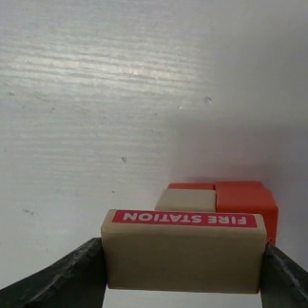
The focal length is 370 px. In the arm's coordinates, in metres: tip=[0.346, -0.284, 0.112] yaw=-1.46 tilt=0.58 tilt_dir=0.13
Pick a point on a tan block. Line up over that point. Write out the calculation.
Tan block: at (181, 249)
Spot straight below the gripper: (183, 250)
Gap right in the picture: about 0.001 m
Gap up in the picture: about 0.005 m
Picture right, in the arm's axes = (cos(yaw), sin(yaw)) = (cos(-1.46), sin(-1.46)) = (0.111, -0.994)
Picture up, in the arm's axes = (-sin(yaw), cos(yaw)) = (0.994, 0.111)
Move = gap right * picture right + gap up * picture up = 0.001 * (0.111, -0.994) + 0.005 * (0.994, 0.111) = (0.005, 0.000) m
Goal = tip + move = (0.346, -0.284) + (0.005, 0.000) = (0.351, -0.284) m
Length of the move = sqrt(0.005^2 + 0.000^2) = 0.005 m
Already lined up (within 0.02 m)? 0.005 < 0.02, so yes
